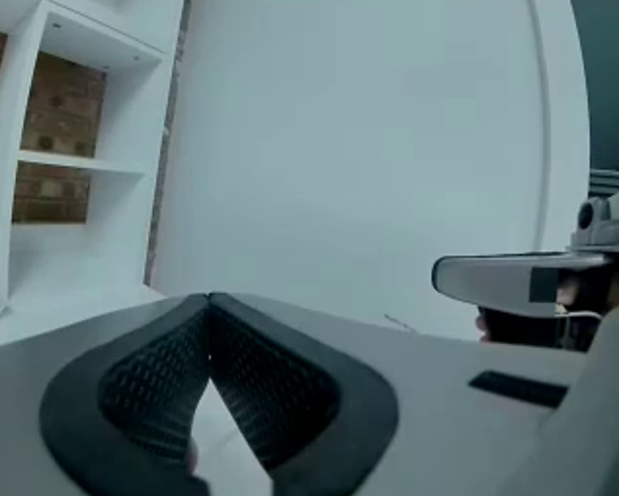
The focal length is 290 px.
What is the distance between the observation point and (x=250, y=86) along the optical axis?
0.746 m

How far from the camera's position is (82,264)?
0.532m

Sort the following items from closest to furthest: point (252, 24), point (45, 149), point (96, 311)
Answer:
point (96, 311)
point (45, 149)
point (252, 24)

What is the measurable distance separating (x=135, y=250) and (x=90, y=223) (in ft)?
0.589

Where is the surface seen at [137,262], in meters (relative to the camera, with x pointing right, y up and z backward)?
(-0.340, -0.047, -0.543)

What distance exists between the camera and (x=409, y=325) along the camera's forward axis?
2.346ft

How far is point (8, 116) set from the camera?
246 mm

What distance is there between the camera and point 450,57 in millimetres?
590

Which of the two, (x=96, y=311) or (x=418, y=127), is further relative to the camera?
(x=418, y=127)

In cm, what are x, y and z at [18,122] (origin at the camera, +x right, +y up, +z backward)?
(-39.2, 15.3, -24.5)

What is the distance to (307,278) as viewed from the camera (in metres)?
0.780

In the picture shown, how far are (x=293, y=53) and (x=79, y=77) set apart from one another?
594mm

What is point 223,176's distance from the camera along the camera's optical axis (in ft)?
2.684

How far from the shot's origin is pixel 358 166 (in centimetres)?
70.0

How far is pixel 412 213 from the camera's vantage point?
0.680 metres

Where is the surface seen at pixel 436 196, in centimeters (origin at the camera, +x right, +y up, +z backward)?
(27.7, 9.9, -65.9)

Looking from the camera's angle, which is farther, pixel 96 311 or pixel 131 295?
pixel 131 295

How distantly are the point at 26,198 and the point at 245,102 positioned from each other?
0.655 meters

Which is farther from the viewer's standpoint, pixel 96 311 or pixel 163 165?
pixel 163 165

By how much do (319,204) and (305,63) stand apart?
1.220 feet

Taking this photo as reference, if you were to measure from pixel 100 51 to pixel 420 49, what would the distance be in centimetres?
71.6

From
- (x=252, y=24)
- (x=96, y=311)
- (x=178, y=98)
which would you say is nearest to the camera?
(x=96, y=311)

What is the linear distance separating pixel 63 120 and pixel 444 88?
91.8 cm
